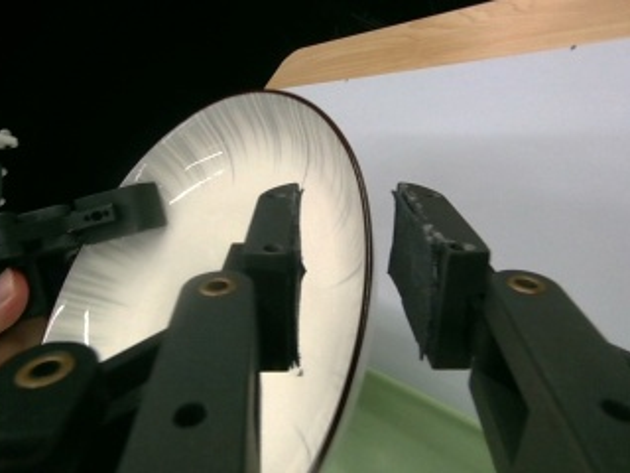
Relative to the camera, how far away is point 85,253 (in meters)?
0.219

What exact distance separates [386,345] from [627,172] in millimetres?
146

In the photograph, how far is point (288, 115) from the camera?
0.174 meters

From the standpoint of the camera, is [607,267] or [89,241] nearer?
[607,267]

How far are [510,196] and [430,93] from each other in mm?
128

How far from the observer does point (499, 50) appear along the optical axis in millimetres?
335

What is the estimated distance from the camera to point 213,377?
0.057m

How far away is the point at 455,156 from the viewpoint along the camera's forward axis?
275mm

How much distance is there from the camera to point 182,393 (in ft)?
0.178

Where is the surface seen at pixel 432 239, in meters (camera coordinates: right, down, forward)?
(0.022, 0.001, 0.081)

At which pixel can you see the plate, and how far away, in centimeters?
(213, 168), 20.6 centimeters

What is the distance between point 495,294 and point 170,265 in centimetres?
17.8

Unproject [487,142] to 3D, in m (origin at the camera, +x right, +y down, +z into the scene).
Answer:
(0.108, -0.059, 0.265)

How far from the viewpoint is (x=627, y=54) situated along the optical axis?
23.7 centimetres

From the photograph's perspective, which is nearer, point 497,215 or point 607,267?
point 607,267

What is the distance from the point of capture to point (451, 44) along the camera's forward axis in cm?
37.8

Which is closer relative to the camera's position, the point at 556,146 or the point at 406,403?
the point at 406,403

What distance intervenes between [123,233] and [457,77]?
255mm
